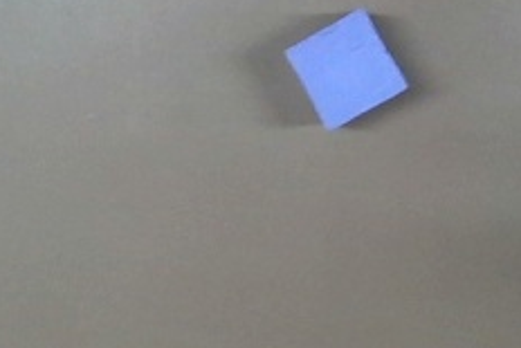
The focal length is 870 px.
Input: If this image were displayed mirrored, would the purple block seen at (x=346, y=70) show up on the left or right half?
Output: left
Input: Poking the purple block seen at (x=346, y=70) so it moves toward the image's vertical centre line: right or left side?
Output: right
